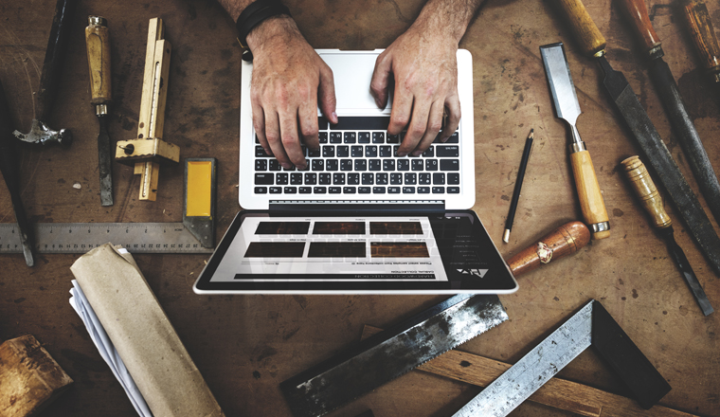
Operator: how wide the laptop is?
Robot: 31.0 centimetres
Operator: Could you tell me how long the pencil is in the real world?
Robot: 16.9 centimetres
Operator: real length of the gold-colored tool at 151,117?
Robot: 25.1 centimetres
